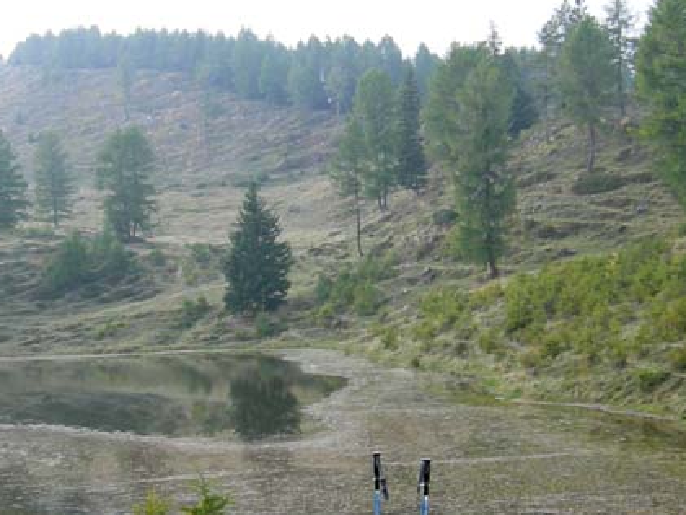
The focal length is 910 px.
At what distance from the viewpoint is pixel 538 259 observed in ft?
217

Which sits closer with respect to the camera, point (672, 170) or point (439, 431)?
point (439, 431)

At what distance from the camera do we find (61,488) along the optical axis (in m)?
29.7

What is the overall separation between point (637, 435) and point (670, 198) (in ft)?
133

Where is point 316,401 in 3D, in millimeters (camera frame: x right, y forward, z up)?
(-1324, 45601, -7307)

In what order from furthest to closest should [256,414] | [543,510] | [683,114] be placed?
[683,114] > [256,414] > [543,510]

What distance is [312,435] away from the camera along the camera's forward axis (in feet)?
121

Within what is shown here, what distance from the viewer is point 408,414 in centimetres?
4042

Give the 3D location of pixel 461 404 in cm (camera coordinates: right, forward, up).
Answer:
(556, 4270, -695)

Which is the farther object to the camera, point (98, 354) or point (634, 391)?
point (98, 354)

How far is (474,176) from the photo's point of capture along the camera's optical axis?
6659cm

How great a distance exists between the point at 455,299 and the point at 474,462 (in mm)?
31752

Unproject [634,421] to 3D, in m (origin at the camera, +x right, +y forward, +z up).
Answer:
(11.61, 36.69, -6.58)

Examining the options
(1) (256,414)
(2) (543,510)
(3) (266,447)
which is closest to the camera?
(2) (543,510)

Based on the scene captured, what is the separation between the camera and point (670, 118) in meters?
56.0

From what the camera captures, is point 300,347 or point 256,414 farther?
point 300,347

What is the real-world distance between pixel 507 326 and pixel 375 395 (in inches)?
415

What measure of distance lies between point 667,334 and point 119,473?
2535cm

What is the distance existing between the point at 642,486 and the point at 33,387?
138ft

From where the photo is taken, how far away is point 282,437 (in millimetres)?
37020

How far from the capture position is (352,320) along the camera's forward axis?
247 ft

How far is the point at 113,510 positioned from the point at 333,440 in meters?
11.1

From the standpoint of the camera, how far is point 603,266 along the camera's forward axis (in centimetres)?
5319
